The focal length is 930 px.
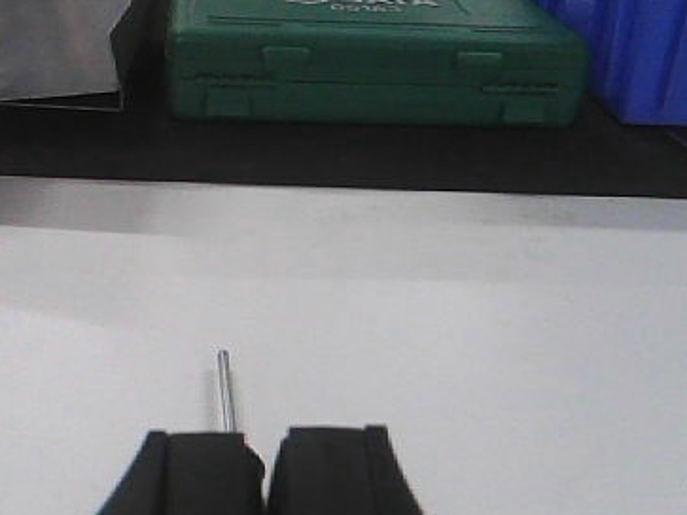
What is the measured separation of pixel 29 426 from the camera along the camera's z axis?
0.447 meters

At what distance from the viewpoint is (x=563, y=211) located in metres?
0.746

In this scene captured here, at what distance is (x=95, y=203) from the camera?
684 mm

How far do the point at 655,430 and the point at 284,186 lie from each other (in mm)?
353

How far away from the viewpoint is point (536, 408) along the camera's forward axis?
0.504 m

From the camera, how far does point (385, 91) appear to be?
2.507 feet

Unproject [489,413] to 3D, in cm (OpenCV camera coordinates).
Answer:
(7.5, 8.1, 49.6)

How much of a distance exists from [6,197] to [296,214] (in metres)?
0.217

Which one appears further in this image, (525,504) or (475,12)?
(475,12)

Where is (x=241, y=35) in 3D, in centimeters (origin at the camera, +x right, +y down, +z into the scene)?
(-8.0, -17.5, 72.9)

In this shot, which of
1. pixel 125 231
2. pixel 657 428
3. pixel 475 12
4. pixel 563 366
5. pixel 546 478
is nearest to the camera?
pixel 546 478

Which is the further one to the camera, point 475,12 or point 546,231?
point 475,12

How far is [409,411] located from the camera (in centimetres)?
48.9

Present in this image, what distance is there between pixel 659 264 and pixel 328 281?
23.8 cm

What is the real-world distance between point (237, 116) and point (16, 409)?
36.3 centimetres

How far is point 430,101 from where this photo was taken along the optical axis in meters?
0.772

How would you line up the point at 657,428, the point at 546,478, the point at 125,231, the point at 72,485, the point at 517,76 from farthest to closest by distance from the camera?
the point at 517,76 → the point at 125,231 → the point at 657,428 → the point at 546,478 → the point at 72,485

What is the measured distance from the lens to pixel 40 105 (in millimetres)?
737

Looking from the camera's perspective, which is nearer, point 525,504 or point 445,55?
point 525,504

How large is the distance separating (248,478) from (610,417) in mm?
430

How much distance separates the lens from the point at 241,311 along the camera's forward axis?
563 millimetres

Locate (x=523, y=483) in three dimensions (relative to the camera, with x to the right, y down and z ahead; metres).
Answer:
(0.083, 0.106, 0.447)

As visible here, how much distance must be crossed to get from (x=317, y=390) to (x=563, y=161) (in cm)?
37.5
